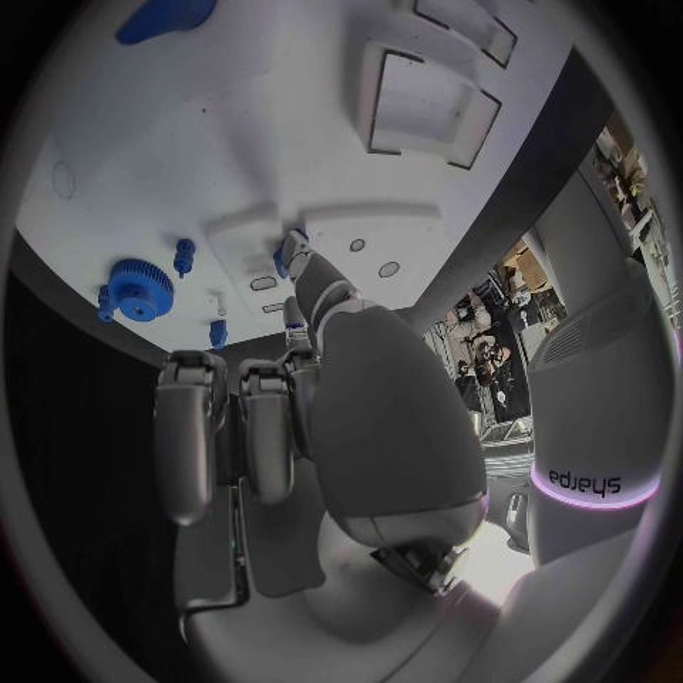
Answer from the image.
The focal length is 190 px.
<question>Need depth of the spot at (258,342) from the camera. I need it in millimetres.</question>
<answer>276 millimetres</answer>
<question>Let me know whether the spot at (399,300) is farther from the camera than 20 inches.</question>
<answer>No</answer>
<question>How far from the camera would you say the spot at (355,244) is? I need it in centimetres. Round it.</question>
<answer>14 centimetres</answer>
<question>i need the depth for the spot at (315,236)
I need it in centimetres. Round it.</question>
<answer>13 centimetres</answer>
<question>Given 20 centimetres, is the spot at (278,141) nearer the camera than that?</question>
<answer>Yes</answer>
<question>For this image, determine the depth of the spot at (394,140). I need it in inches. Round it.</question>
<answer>3 inches</answer>
